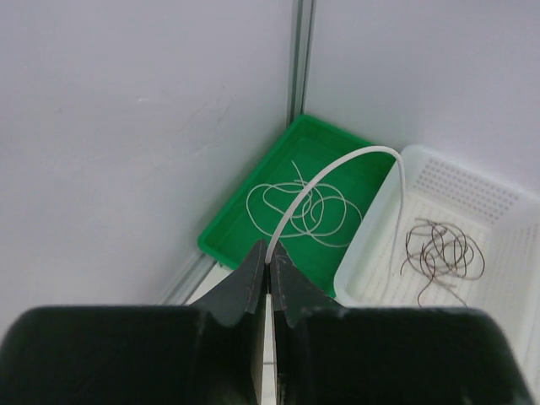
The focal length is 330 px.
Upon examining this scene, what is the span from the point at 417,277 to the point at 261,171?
35.1cm

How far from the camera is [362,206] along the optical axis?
0.663 metres

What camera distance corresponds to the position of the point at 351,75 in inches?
23.45

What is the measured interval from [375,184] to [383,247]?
0.145 m

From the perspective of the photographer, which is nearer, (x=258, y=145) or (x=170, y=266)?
(x=170, y=266)

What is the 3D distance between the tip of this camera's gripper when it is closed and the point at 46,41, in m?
0.241

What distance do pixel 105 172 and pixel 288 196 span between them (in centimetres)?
38.7

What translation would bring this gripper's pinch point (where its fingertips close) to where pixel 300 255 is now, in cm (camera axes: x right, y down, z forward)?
(7.5, 6.5, 46.5)

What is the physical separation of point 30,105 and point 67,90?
1.28 inches

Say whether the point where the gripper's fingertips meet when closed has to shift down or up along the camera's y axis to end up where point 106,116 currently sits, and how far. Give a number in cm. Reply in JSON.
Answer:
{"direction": "up", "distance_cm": 11.2}

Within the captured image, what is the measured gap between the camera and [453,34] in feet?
1.455

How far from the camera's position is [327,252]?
0.617 meters

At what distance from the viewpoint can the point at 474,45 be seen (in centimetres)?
43.8

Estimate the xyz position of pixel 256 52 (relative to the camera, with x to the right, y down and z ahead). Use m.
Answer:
(-0.007, -0.242, 0.499)

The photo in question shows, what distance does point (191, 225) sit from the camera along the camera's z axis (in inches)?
23.26

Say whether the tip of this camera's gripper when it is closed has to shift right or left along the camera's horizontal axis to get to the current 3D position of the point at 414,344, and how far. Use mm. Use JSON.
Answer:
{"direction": "right", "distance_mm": 16}

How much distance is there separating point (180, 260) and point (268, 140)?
0.304 meters

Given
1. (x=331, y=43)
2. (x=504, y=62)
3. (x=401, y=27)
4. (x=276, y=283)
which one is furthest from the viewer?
(x=331, y=43)

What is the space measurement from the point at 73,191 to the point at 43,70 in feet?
0.410

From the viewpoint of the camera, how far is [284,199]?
2.208 feet

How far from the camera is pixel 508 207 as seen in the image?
0.586m

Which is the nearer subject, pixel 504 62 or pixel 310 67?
pixel 504 62

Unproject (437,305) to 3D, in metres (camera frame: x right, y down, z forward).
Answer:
(0.307, 0.163, 0.561)

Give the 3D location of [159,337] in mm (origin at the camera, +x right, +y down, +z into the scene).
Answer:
(-9, 12, 31)

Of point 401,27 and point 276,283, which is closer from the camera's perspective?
point 276,283

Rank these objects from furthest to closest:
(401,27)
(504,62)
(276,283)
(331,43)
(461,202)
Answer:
(461,202) → (331,43) → (401,27) → (504,62) → (276,283)

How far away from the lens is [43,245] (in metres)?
0.344
